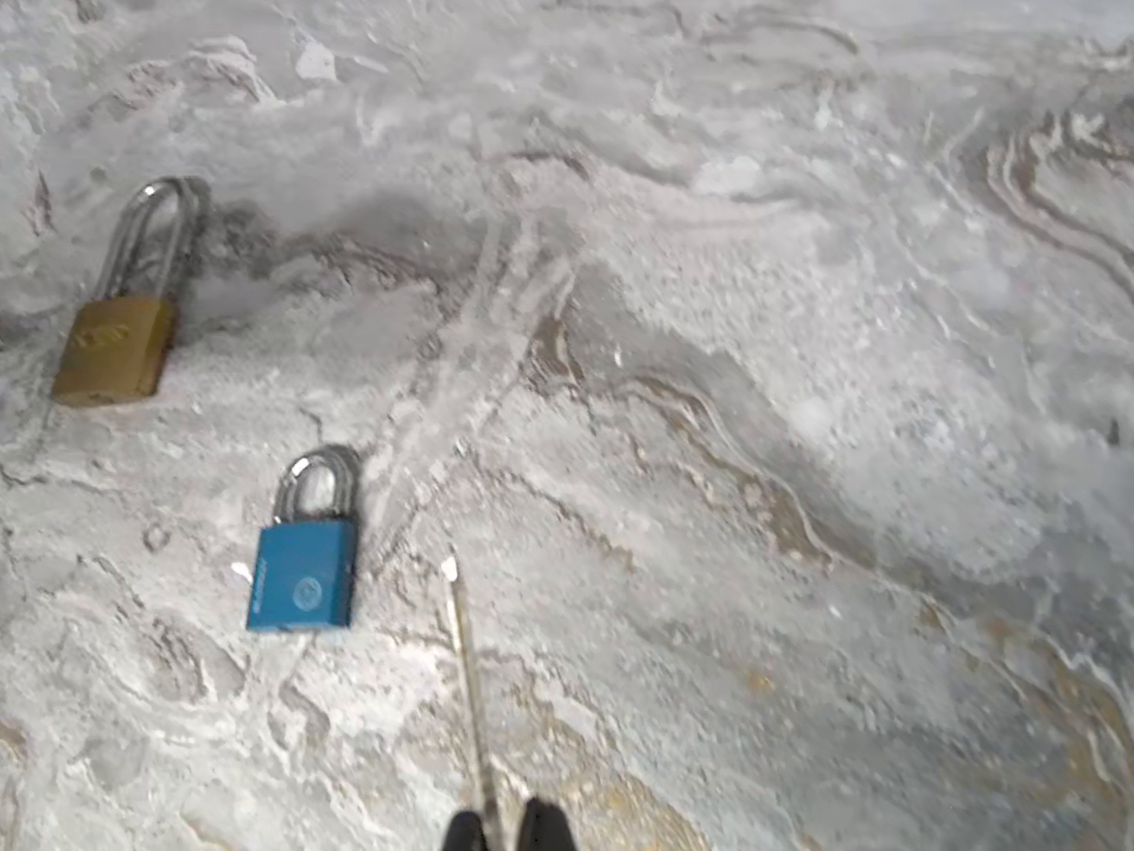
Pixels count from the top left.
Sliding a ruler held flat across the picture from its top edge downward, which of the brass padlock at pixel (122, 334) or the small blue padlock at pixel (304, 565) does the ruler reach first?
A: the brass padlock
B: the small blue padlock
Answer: A
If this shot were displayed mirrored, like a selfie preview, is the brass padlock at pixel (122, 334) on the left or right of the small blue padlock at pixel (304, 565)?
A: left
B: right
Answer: B
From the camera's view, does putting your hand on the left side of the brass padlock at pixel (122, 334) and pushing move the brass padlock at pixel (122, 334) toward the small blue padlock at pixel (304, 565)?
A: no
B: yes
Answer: B
